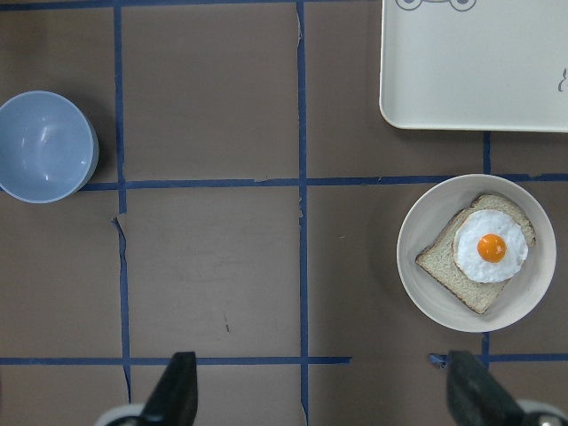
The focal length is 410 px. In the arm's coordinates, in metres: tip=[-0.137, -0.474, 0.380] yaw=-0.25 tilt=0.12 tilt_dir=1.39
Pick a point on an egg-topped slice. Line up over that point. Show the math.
Egg-topped slice: at (483, 254)
Going straight down, the gripper lands at: (301, 261)
Offset right in the image ≈ 0.224 m
Offset up in the image ≈ 0.008 m
Image right, in the arm's axes = (cos(yaw), sin(yaw)) = (cos(-0.25), sin(-0.25)) = (0.969, -0.247)
Image up, in the arm's axes = (-sin(yaw), cos(yaw)) = (0.247, 0.969)
Move = offset right * image right + offset up * image up = 0.224 * (0.969, -0.247) + 0.008 * (0.247, 0.969) = (0.219, -0.048) m
New position = tip + move = (-0.137, -0.474) + (0.219, -0.048) = (0.082, -0.522) m
Distance to move = sqrt(0.219^2 + (-0.048)^2) = 0.224 m
Lined up already (within 0.02 m)? 0.224 >= 0.02, so no
